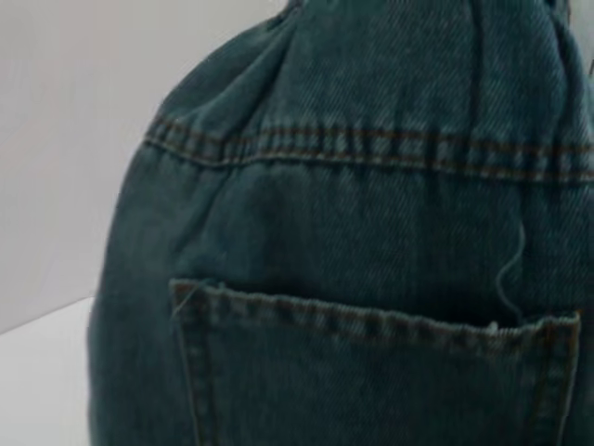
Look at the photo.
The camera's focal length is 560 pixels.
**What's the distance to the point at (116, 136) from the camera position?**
around 49.9 cm

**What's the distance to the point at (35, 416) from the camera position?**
around 34.4 cm

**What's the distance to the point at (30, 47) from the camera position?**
around 40.9 cm

